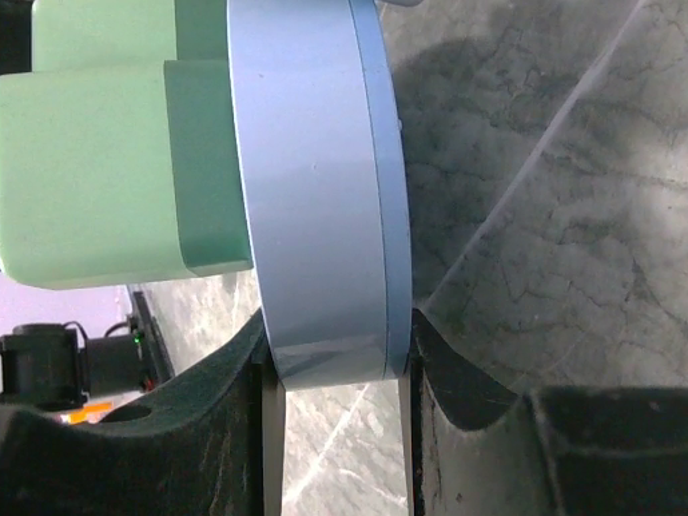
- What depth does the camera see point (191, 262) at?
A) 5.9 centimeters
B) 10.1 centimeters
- B) 10.1 centimeters
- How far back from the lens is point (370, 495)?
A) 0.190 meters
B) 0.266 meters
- A) 0.190 meters
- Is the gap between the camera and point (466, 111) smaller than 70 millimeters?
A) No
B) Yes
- A) No
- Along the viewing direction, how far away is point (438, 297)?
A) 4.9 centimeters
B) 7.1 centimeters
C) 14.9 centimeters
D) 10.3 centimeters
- C) 14.9 centimeters
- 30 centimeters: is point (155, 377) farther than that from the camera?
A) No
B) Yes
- B) Yes
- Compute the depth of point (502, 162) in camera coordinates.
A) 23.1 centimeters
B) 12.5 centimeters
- B) 12.5 centimeters
